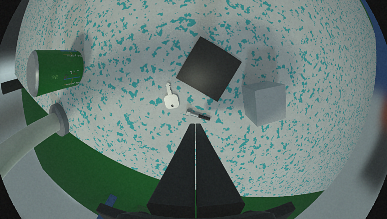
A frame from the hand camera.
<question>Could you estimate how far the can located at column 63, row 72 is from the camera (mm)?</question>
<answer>The scene depth at the can located at column 63, row 72 is 120mm.</answer>
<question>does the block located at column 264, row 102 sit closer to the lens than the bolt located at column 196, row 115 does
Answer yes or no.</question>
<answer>yes</answer>
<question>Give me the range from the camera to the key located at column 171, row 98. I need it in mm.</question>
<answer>From the viewpoint of this photo, the key located at column 171, row 98 is 184mm away.</answer>
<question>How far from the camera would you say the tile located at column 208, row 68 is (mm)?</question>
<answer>From the viewpoint of this photo, the tile located at column 208, row 68 is 171mm away.</answer>
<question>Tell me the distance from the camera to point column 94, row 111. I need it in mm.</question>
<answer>In camera coordinates, point column 94, row 111 has a depth of 198mm.</answer>
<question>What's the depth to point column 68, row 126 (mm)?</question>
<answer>Measured from the camera, point column 68, row 126 is 211mm away.</answer>
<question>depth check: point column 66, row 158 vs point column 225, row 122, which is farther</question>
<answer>Seen from the camera, of point column 66, row 158 and point column 225, row 122 the further one is point column 66, row 158.</answer>
